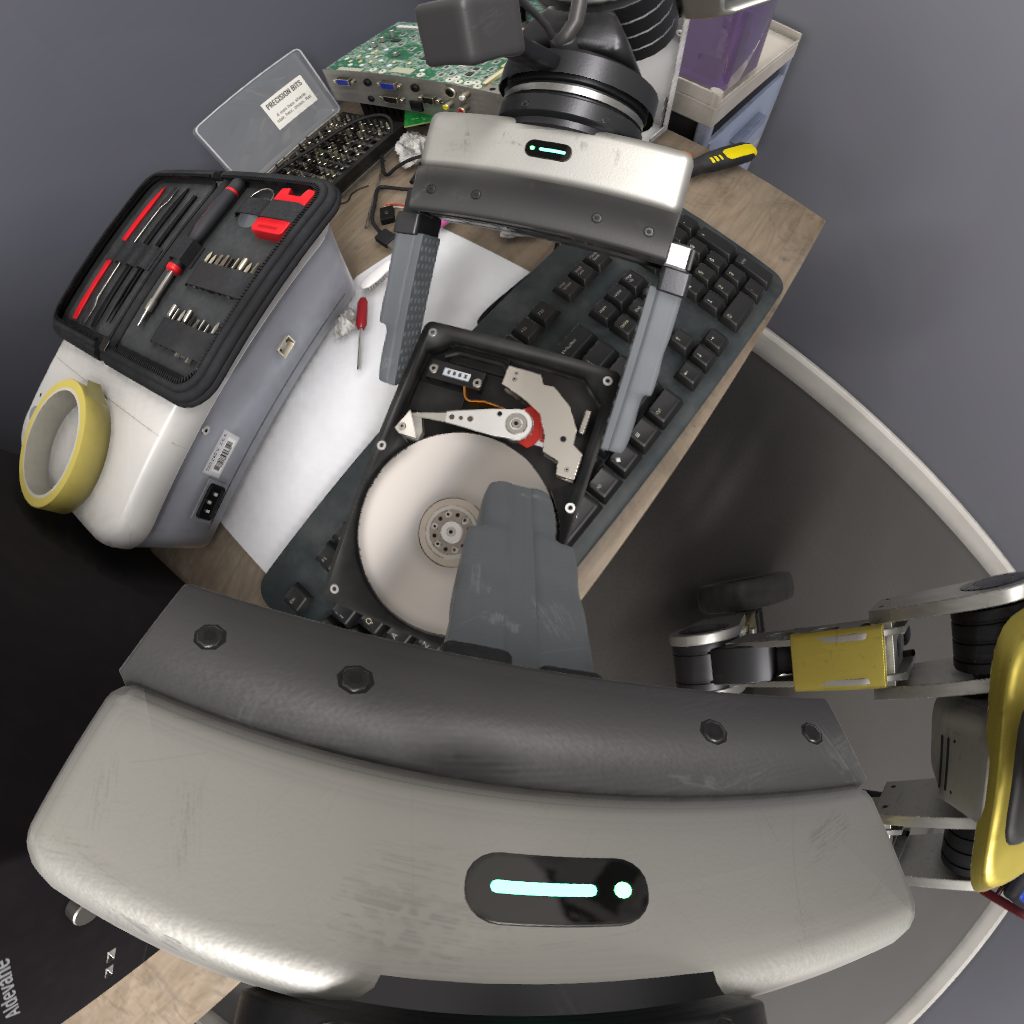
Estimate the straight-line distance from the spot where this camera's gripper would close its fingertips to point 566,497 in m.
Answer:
0.07

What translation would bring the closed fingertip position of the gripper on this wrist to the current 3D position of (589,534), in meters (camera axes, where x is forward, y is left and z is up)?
(0.158, -0.049, -0.014)

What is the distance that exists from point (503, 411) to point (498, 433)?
1.1 cm

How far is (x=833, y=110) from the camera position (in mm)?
451

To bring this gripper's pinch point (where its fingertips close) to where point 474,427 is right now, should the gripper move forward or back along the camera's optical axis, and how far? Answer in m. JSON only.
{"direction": "forward", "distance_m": 0.072}

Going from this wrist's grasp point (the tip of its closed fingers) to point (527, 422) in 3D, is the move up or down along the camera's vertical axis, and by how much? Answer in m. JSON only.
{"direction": "up", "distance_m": 0.042}

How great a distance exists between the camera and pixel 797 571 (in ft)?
3.36

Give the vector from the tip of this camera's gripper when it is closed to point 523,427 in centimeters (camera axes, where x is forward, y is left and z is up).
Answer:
(6.9, -0.5, 3.9)

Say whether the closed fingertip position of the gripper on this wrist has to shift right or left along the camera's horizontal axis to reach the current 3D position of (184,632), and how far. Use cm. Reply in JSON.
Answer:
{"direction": "left", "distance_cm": 4.4}

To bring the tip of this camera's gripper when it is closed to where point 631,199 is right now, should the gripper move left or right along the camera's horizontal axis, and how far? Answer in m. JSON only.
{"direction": "right", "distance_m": 0.045}

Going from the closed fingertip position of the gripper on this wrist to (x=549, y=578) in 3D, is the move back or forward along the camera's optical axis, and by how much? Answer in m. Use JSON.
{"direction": "back", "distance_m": 0.045}

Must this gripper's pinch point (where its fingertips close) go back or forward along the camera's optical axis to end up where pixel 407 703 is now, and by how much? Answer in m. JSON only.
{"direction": "back", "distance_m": 0.097}

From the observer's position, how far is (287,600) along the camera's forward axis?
12.04 inches

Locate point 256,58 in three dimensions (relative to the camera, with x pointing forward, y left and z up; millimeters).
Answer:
(300, 268, 475)

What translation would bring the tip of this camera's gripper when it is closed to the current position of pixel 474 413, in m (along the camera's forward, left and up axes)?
(0.073, 0.018, 0.047)

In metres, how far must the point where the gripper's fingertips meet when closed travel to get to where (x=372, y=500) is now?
0.10

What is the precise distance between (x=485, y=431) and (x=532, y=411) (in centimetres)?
2.4

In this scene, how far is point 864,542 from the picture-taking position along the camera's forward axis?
3.345ft

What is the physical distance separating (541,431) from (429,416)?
0.179 feet

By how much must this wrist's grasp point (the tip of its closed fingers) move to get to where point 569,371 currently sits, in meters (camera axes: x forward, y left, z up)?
(0.070, -0.027, 0.067)
